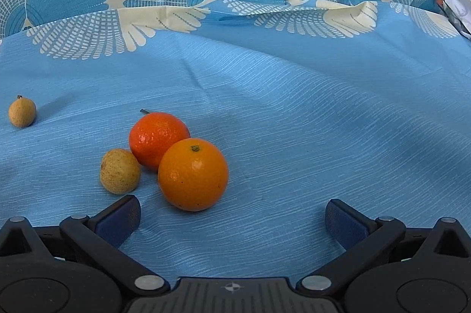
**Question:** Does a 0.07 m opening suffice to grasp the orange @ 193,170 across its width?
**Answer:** Yes

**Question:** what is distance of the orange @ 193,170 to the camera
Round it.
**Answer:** 0.13 m

